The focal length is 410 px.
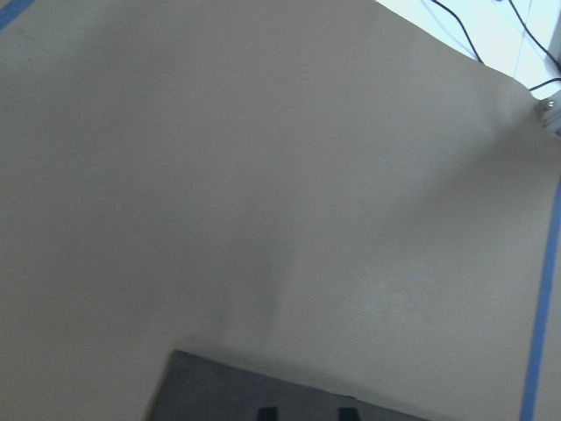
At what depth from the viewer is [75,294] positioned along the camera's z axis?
204 millimetres

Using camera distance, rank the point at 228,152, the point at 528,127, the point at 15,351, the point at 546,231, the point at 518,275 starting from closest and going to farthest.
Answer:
the point at 15,351 < the point at 228,152 < the point at 518,275 < the point at 546,231 < the point at 528,127

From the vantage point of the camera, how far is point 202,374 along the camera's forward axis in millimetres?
205

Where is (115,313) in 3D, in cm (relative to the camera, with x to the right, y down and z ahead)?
(-8.4, 5.1, 20.6)

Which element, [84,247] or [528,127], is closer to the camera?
[84,247]

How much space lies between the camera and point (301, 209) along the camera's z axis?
0.257 metres

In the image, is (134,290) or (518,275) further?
(518,275)

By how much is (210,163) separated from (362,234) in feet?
0.348

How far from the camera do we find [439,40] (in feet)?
1.144

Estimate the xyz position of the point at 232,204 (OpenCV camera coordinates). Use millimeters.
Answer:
(-29, -5, 245)

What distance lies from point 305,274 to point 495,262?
14.3 centimetres

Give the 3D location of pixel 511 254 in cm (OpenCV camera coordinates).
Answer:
(16.6, 3.0, 29.3)

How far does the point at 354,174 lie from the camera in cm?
27.7

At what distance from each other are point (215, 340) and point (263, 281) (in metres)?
0.041

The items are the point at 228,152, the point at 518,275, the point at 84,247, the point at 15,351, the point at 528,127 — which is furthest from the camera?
the point at 528,127

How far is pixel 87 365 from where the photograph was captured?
195mm

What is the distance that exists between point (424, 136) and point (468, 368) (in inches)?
6.45

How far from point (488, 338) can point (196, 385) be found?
0.187m

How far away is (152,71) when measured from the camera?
260 millimetres

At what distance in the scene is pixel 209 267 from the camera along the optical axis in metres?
0.227

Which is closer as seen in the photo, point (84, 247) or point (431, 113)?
point (84, 247)

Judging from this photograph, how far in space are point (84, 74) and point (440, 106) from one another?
257 mm

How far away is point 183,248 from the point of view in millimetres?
227
